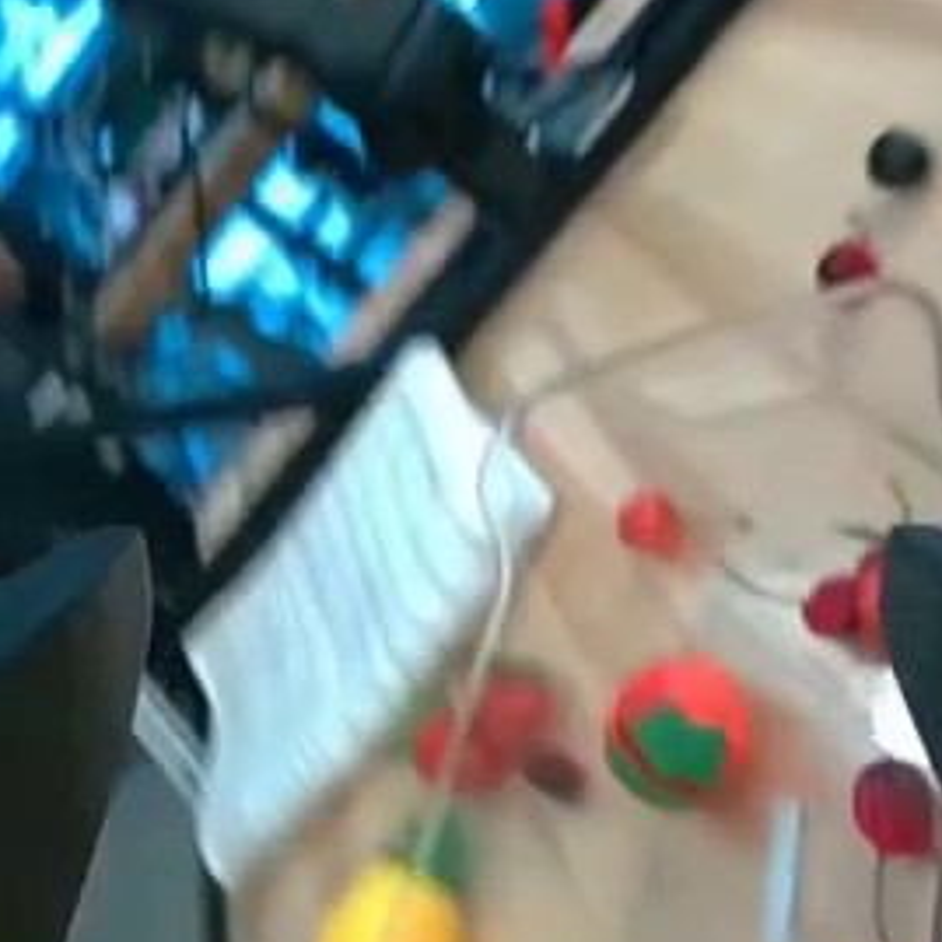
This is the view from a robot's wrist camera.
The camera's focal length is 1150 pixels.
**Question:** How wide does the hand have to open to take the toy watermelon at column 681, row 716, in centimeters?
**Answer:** About 4.4 cm

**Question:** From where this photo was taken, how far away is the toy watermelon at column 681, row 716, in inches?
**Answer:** About 13.7 in

